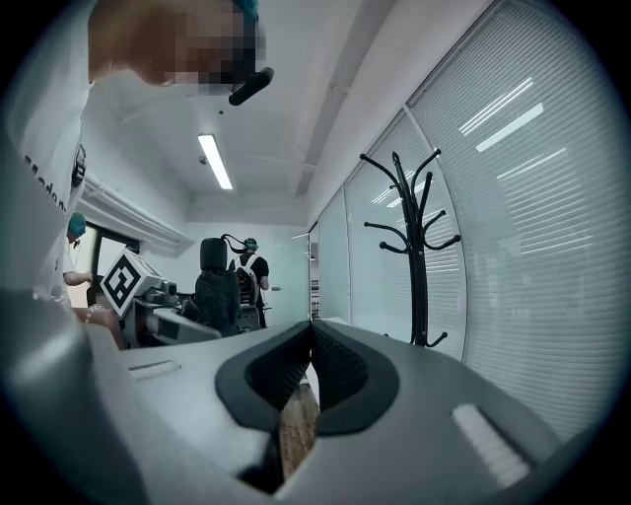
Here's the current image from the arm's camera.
The range from the camera to the rack at [417, 246] is 0.52 metres.
Between the spot at [268, 303] and the spot at [344, 210], the one closer to the camera is the spot at [344, 210].
From the lens, the spot at [408, 214] is about 0.56 metres away.
A straight line from the spot at [254, 140] to the rack at [417, 246] would be 3.54 metres long.
The image puts the spot at [245, 237] at a depth of 4.04 metres.
The spot at [273, 291] sits 3.86 metres from the camera.
